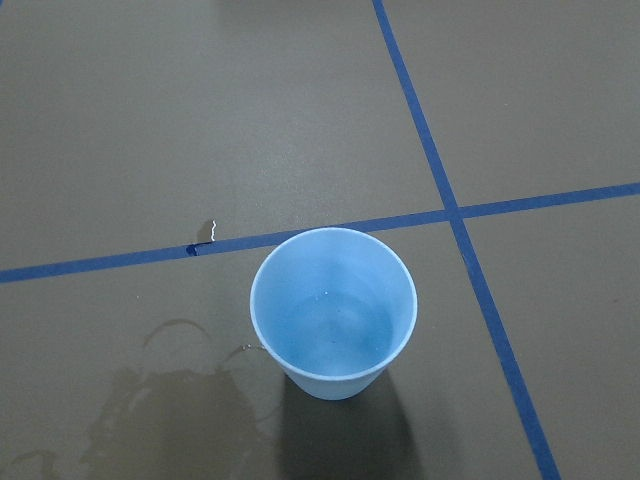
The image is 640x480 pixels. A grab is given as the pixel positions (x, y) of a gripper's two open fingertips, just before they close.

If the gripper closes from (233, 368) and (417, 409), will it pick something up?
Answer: No

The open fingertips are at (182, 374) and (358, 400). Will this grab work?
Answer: No

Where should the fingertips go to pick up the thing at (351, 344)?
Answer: [[258, 349], [407, 351]]

